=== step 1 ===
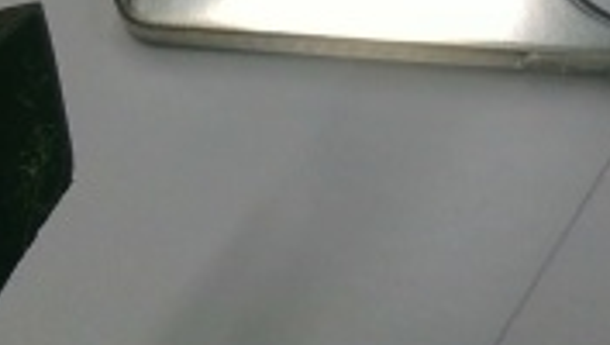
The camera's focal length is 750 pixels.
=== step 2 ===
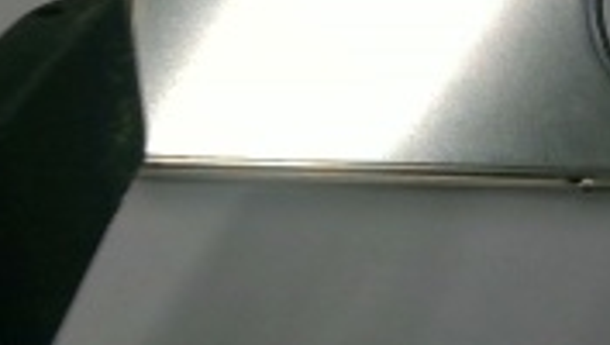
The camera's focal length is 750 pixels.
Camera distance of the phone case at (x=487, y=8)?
Close to 0.161m.
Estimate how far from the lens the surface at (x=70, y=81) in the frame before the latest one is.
It's about 0.175m away.
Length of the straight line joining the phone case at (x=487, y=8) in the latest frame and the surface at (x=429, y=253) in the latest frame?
The distance is about 0.056m.
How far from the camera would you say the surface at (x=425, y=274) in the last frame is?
It's 0.150m away.
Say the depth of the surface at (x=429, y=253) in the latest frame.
Close to 0.151m.
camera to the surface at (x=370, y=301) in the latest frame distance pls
Roughly 0.150m from the viewpoint.
